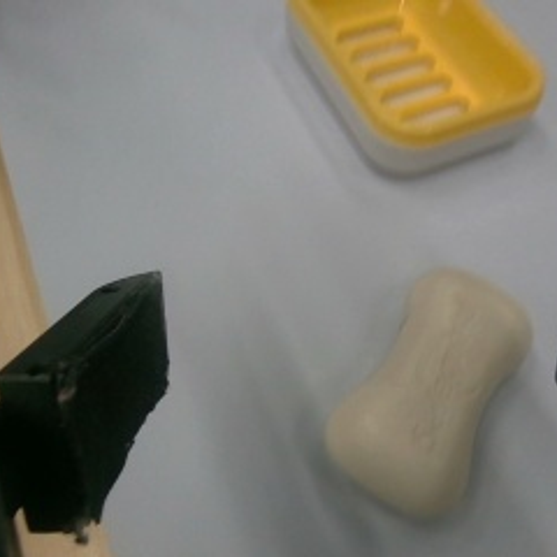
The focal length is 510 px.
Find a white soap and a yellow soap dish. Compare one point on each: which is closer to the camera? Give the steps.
White soap: pixel (404, 423), depth ≈ 16.9 cm
Yellow soap dish: pixel (430, 77), depth ≈ 27.3 cm
Comparison: 16.9 < 27.3
Closer to the camera: white soap
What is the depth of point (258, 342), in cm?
21.0
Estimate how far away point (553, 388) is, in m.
0.210
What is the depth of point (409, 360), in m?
0.181
